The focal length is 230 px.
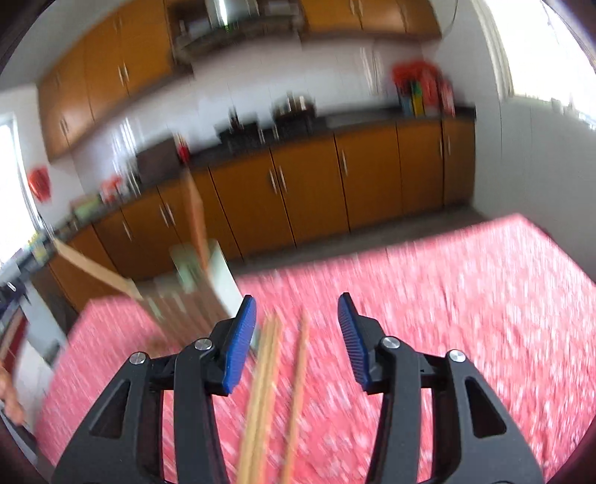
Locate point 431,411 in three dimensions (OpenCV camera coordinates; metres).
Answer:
(0.144, 0.183, 0.166)

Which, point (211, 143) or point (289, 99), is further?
point (211, 143)

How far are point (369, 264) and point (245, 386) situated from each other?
11.39 inches

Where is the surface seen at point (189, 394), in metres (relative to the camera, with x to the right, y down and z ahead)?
(-0.032, 0.045, 0.051)

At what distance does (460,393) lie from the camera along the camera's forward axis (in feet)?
0.15

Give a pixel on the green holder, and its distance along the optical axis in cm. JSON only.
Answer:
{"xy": [201, 283], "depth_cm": 21.7}

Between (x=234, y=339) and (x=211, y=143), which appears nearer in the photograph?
(x=234, y=339)

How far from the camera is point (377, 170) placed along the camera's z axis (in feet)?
4.41

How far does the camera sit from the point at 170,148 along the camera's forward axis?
5.178 feet

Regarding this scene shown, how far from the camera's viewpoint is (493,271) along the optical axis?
0.30m

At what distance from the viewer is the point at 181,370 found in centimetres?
6.0

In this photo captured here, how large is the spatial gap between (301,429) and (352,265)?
0.958 ft

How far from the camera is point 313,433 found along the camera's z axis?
7.26 inches

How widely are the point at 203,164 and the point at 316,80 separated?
1100 mm

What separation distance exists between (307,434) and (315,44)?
212.2 cm

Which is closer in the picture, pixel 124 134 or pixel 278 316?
pixel 278 316

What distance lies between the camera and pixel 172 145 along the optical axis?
5.145ft

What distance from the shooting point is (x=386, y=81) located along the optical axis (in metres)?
1.51

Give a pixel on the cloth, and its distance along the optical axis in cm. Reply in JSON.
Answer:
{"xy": [465, 335], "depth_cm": 22.9}
